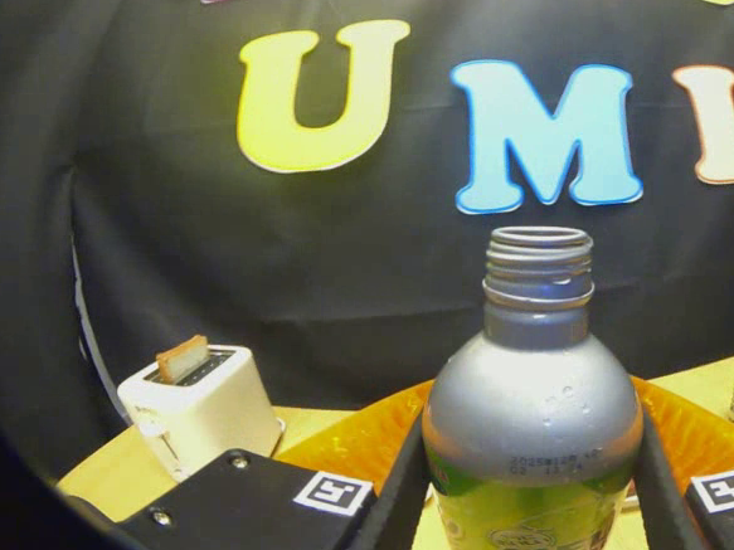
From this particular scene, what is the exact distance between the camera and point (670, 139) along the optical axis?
0.563 m

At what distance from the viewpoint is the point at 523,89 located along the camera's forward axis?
0.600 meters

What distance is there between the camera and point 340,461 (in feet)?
0.339

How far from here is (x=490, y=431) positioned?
93 mm

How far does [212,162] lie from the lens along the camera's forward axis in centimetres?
70.5

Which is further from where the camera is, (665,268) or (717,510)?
(665,268)

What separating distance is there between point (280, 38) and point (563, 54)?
54.4 cm

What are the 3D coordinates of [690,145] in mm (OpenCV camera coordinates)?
(586, -275, 556)

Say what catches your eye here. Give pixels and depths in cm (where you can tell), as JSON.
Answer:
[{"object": "white toaster", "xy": [202, 407]}, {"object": "bottle", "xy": [533, 432], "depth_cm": 8.7}, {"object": "orange ribbed mat", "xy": [359, 438], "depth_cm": 11.5}]

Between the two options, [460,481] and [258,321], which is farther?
[258,321]

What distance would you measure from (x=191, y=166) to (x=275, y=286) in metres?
0.298

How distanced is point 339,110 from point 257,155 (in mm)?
168

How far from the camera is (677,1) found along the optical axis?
1.691ft

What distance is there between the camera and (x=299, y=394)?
2.393ft

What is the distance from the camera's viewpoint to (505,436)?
0.294ft

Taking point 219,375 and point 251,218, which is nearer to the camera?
point 219,375

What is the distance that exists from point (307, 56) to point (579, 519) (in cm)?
79.7

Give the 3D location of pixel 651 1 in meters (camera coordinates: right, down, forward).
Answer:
(0.536, -0.672, 0.530)
